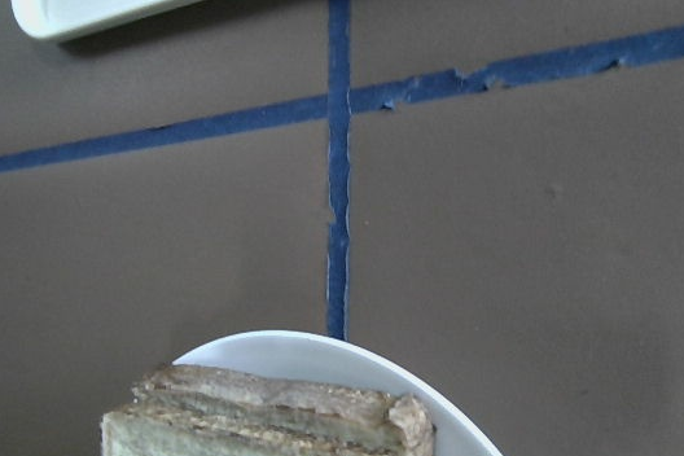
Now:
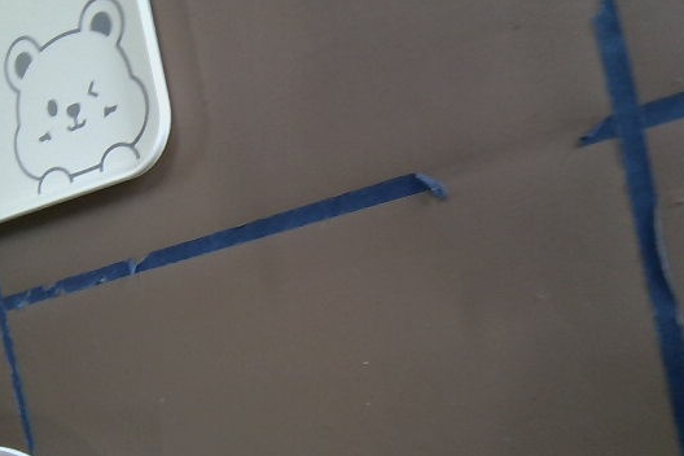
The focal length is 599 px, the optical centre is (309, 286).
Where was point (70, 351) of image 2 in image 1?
[486, 196]
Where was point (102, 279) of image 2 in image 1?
[622, 60]
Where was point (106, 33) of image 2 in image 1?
out of view
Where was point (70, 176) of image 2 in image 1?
out of view
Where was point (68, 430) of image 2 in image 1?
[434, 342]
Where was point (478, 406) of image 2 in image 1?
out of view
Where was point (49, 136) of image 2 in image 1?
out of view
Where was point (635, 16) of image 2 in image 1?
out of view
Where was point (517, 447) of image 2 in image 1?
out of view
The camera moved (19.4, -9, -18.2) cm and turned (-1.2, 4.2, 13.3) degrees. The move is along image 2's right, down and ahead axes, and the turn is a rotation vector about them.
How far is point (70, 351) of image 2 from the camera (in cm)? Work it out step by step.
Same point in image 1: (486, 196)
Lens distortion: small
Corrected for the turn = (486, 196) rotated by (1.2, -4.2, -13.3) degrees = (414, 152)
Disparity in x = 414 - 70 = 344 px
Pixels from centre = 414 - 309 = 105 px
Depth = (focal length · move right - pixels from centre · move ahead) / disparity = (599 · 19.4 - 105 · (-18.2)) / 344 = (11620.6 - (-1911)) / 344 = 13531.6 / 344 = 39.3 cm
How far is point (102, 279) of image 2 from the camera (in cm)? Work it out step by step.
Same point in image 1: (622, 60)
Lens distortion: small
Corrected for the turn = (622, 60) rotated by (1.2, -4.2, -13.3) degrees = (511, -7)
Disparity in x = 511 - 102 = 409 px
Pixels from centre = 511 - 309 = 202 px
Depth = (focal length · move right - pixels from centre · move ahead) / disparity = (599 · 19.4 - 202 · (-18.2)) / 409 = (11620.6 - (-3676.4)) / 409 = 15297 / 409 = 37.4 cm
